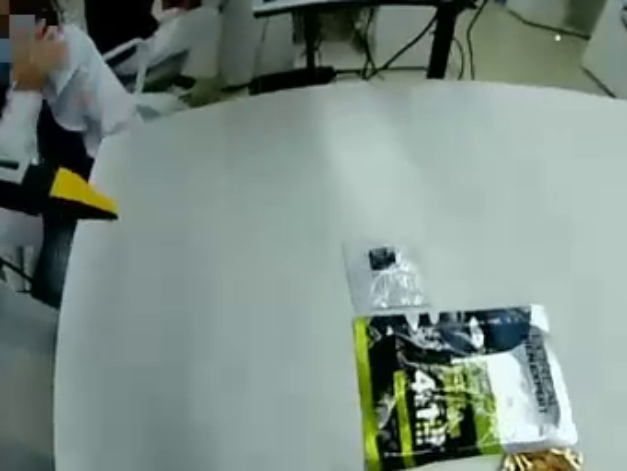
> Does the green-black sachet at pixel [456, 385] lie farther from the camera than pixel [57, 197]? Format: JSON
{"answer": true}
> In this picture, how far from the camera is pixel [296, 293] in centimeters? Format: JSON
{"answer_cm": 30.6}
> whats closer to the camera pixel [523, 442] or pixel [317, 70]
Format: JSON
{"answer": "pixel [523, 442]"}
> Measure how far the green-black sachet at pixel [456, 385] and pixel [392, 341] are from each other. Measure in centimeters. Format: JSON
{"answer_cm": 5.8}
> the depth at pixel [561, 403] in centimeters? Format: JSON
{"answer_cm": 22.9}
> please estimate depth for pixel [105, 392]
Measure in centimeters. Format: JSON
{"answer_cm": 26.2}
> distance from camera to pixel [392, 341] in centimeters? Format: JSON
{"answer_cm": 27.4}
